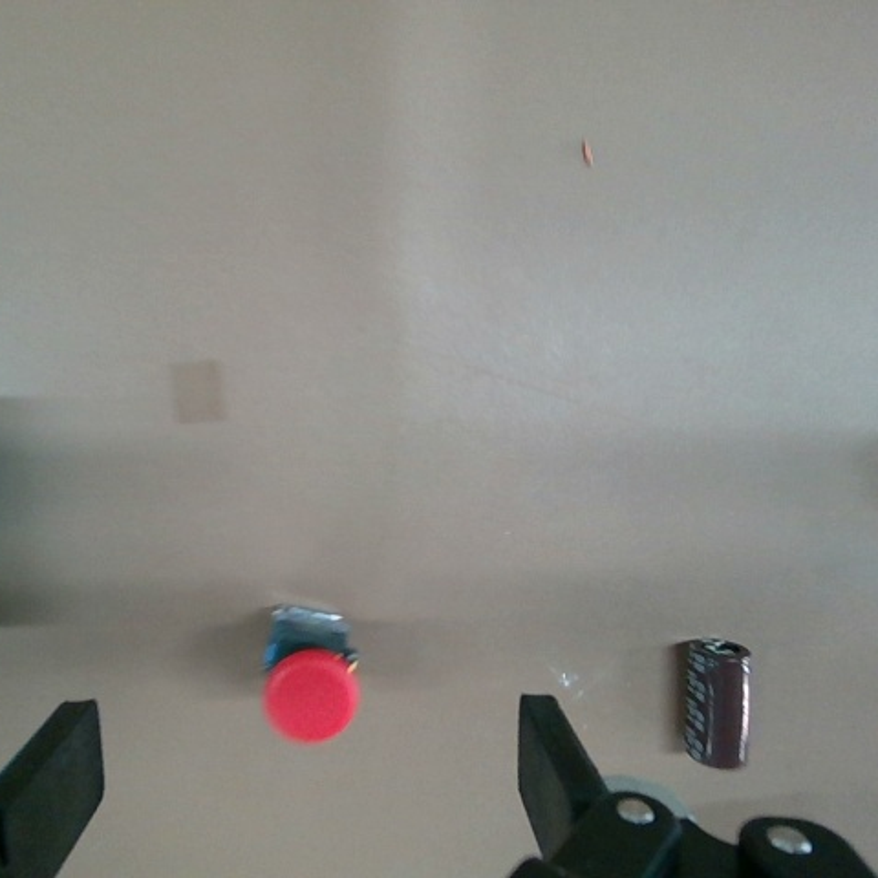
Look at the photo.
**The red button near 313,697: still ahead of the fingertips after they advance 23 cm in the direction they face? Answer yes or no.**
no

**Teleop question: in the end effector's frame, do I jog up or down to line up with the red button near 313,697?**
down

